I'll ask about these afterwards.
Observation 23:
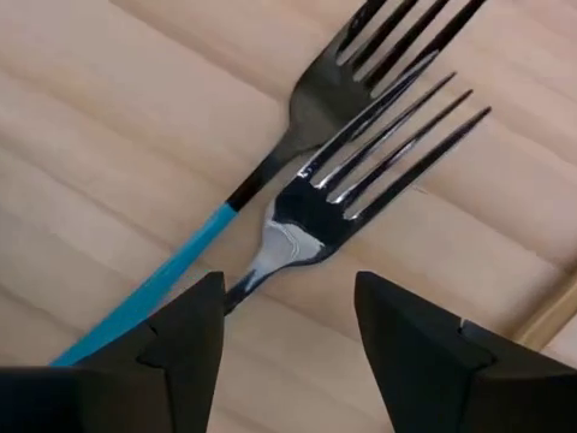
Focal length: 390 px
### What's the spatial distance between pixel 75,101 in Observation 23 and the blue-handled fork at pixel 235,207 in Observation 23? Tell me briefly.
About 6.0 cm.

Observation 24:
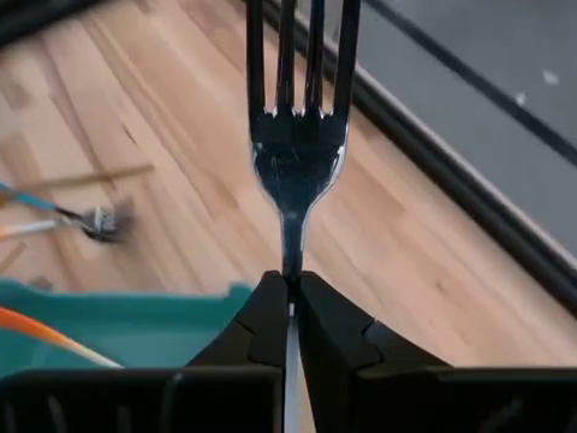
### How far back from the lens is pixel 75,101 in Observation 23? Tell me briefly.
Somewhere near 11.6 cm.

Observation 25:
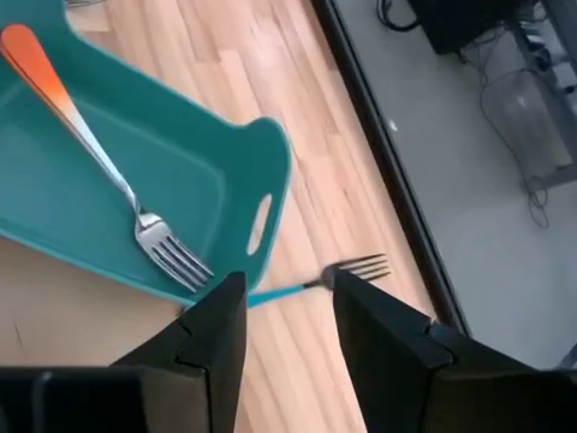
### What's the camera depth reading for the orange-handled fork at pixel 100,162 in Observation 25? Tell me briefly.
It's 25.4 cm away.

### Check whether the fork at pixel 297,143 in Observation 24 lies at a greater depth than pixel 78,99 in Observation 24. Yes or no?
no

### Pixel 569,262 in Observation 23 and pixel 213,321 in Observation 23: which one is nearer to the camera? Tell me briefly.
Pixel 213,321 in Observation 23 is in front.

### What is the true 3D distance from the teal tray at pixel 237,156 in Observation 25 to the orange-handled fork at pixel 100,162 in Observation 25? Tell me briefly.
Around 10.2 cm, point to point.

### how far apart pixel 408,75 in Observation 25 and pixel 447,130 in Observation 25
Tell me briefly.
My estimate is 37.2 cm.

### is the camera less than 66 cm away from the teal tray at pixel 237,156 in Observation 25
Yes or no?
yes

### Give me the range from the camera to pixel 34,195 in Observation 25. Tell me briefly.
24.4 cm from the camera.

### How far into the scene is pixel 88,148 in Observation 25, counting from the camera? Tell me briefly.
Estimated at 24.9 cm.

